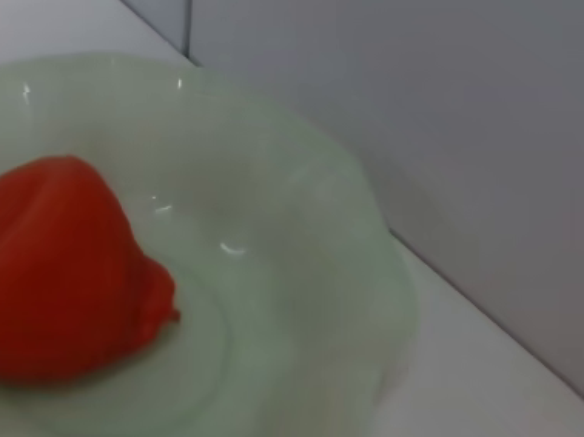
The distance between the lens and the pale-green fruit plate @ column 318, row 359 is 36.0 cm.
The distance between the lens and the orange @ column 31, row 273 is 32.1 cm.
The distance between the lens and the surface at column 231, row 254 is 40.8 cm.
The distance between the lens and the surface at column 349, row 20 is 39.5 cm.
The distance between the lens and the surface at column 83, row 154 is 39.9 cm.
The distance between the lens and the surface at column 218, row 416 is 35.9 cm.
